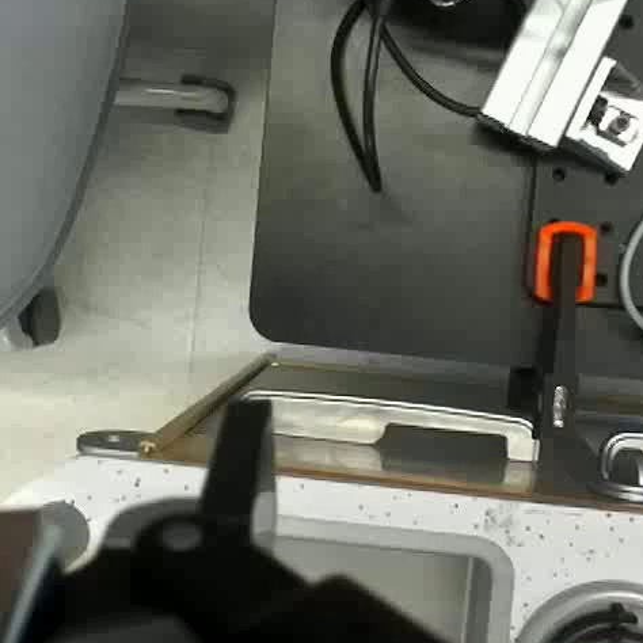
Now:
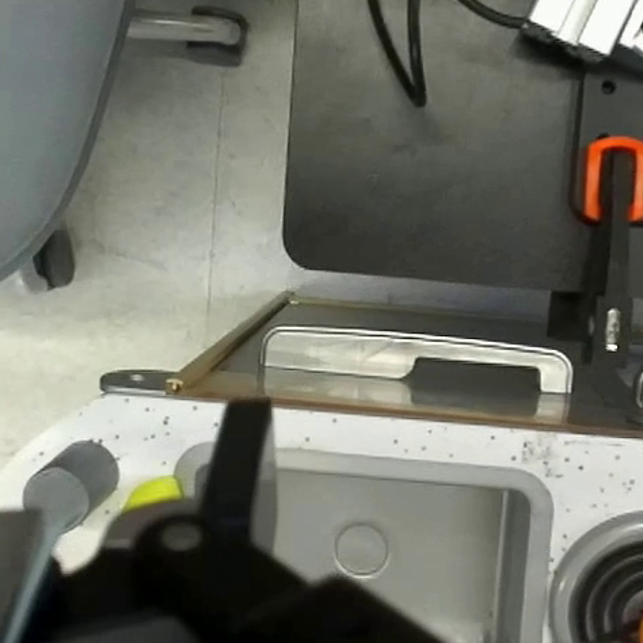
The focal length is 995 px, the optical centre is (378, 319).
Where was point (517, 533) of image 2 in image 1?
[480, 601]
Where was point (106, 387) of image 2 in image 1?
[82, 447]
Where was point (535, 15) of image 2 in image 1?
[487, 107]
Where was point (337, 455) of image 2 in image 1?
[304, 519]
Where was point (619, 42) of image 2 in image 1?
[565, 134]
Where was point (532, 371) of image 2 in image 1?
[500, 438]
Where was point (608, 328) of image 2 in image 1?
[555, 405]
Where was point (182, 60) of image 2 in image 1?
[170, 126]
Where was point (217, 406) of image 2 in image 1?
[188, 467]
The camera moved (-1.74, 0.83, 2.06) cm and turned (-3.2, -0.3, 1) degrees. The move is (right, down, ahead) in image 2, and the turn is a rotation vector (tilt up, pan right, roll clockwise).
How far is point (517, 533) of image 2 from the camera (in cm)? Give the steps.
Match in image 1: (480, 601)
Lens distortion: small
Without the rotation = (480, 601) rotated by (3.2, 0.3, -1) degrees = (488, 540)
Parallax in x = 488 − 517 = -29 px
Pixels from centre = 488 − 378 = 110 px
Depth = (focal length × move right − pixels from centre × move ahead) / parallax = (995 × (-1.74) − 110 × 2.06) / (-29) = (-1731.3 − 226.6) / (-29) = -1957.9 / (-29) = 67.5 cm
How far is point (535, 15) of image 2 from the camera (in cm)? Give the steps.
Match in image 1: (487, 107)
Lens distortion: small
Without the rotation = (487, 107) rotated by (3.2, 0.3, -1) degrees = (490, 46)
Parallax in x = 490 − 535 = -45 px
Pixels from centre = 490 − 378 = 112 px
Depth = (focal length × move right − pixels from centre × move ahead) / parallax = (995 × (-1.74) − 112 × 2.06) / (-45) = (-1731.3 − 230.72) / (-45) = -1962.02 / (-45) = 43.6 cm
